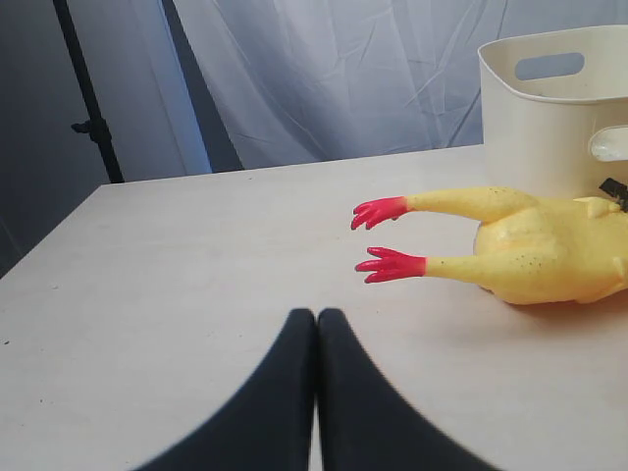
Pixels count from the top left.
[request] What's the z-distance of the rubber chicken at <530, 257> from the camera? Answer in cm. Format: JSON
[reply] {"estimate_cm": 33.5}
[request] Assess if the spot at pixel <334, 223> is at a larger distance from the camera than the spot at pixel <68, 345>. Format: JSON
[reply] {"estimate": true}
[request] Where in the image can you see the pale table? Format: JSON
[reply] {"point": [197, 286]}
[request] Check whether the camera can see a cream bin. Format: JSON
[reply] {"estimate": true}
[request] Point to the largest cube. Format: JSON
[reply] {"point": null}
